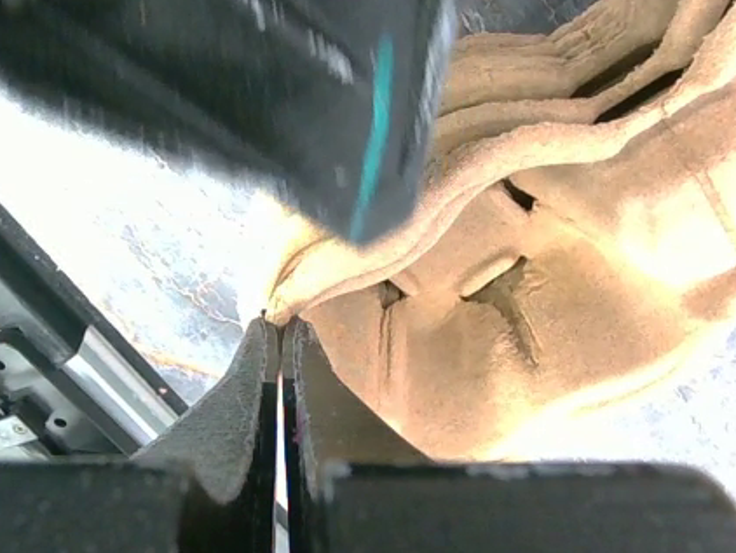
Q1. what is distance of the surface at (647, 61) to the camera
I need it in mm.
A1. 133 mm

Q2. Please tell me the depth of the surface at (588, 224) as seen from the camera. I need it in mm.
A2. 158 mm

Q3. What's the depth to the surface at (39, 360), in mm?
A3. 285 mm

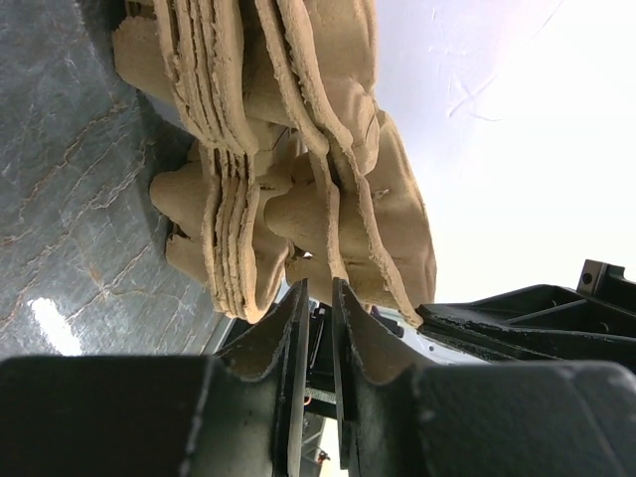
Q4. what is distance of the surface at (513, 218) to the camera
I need it in mm.
A4. 617 mm

Q5. Please tell me the depth of the surface at (207, 167) as seen from the camera. I need it in mm.
A5. 169 mm

Q6. What's the depth to the surface at (385, 60), in mm?
A6. 518 mm

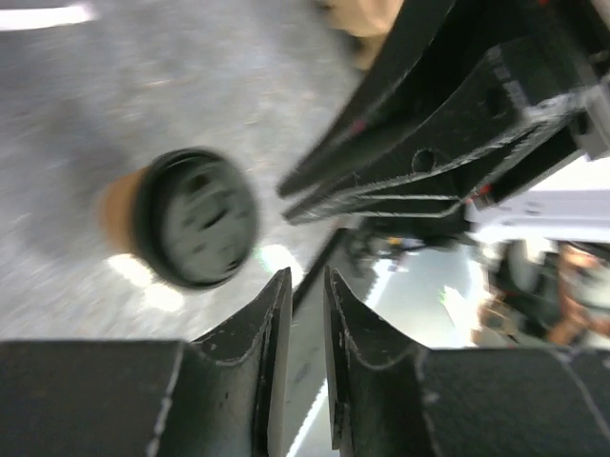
Q7. what is distance of the surface at (364, 327) to the camera
I need it in mm.
A7. 87 mm

Q8. Please tell me the depth of the surface at (514, 113) as seen from the camera. I need it in mm.
A8. 94 mm

Q9. What's the depth to the surface at (370, 352), in mm?
A9. 69 mm

